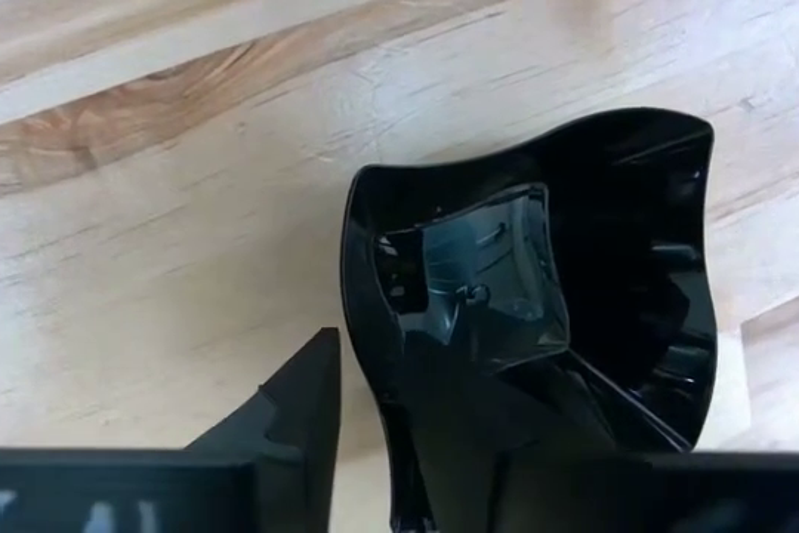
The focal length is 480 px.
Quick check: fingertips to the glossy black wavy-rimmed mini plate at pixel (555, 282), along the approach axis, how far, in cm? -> 1.1 cm
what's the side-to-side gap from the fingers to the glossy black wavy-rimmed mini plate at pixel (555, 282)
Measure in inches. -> 1.7 in to the right
